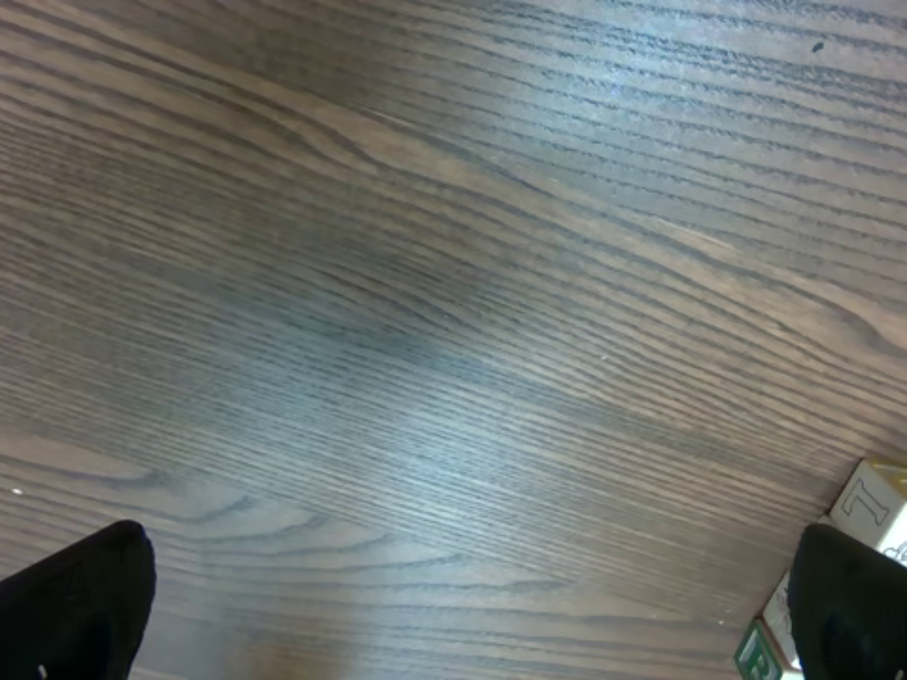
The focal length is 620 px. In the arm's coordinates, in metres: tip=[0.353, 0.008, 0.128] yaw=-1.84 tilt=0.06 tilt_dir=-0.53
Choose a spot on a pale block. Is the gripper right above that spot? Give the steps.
Pale block: at (898, 510)
Spot straight below the gripper: (454, 288)
Offset right in the image ≈ 0.168 m
Offset up in the image ≈ -0.077 m
Image right, in the arm's axes = (cos(yaw), sin(yaw)) = (cos(-1.84), sin(-1.84)) = (-0.266, -0.964)
Image up, in the arm's axes = (-sin(yaw), cos(yaw)) = (0.964, -0.266)
Move = offset right * image right + offset up * image up = 0.168 * (-0.266, -0.964) + (-0.077) * (0.964, -0.266) = (-0.119, -0.141) m
Target = tip + move = (0.353, 0.008) + (-0.119, -0.141) = (0.234, -0.133) m
Distance to move = sqrt((-0.119)^2 + (-0.141)^2) = 0.185 m
Lined up (within 0.02 m)? 0.185 >= 0.02, so no
